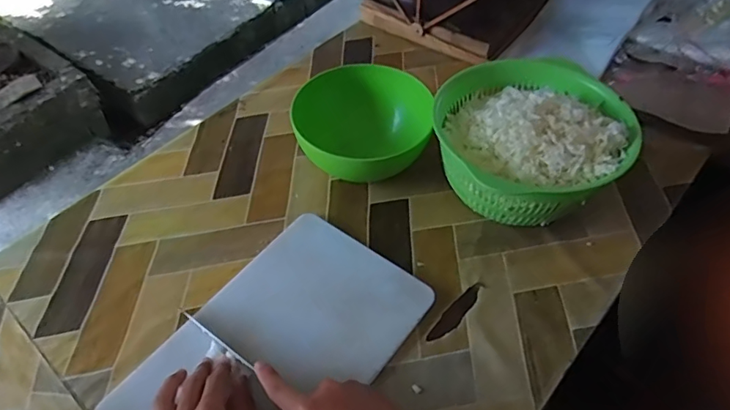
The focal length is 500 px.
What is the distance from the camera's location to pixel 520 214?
0.579 meters

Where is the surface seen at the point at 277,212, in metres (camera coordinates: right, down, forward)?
(-0.115, 0.010, 0.652)

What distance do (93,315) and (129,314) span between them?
0.135ft

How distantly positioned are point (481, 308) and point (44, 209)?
1977 millimetres

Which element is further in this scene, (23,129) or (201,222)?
(23,129)

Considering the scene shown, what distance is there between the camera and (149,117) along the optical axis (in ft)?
7.656

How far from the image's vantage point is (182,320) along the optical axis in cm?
55.2

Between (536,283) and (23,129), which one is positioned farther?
(23,129)

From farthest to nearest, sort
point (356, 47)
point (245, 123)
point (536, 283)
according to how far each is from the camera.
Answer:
point (356, 47), point (245, 123), point (536, 283)

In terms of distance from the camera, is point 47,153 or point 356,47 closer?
point 356,47

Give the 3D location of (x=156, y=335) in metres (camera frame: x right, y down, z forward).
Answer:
(-0.233, 0.146, 0.546)

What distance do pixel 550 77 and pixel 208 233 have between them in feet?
1.571

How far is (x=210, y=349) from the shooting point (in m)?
0.523

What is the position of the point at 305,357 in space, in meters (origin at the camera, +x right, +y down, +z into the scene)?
(-0.063, 0.160, 0.524)

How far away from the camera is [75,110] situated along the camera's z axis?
6.609ft

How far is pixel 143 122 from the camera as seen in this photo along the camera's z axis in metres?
2.342

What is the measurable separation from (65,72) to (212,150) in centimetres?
164.2

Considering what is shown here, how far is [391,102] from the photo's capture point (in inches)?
27.41

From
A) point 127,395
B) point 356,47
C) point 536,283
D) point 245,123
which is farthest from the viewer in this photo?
point 356,47

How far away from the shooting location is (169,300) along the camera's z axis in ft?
1.881

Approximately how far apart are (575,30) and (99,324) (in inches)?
33.57

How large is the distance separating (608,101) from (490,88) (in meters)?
0.144

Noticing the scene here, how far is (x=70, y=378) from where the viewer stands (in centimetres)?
51.0
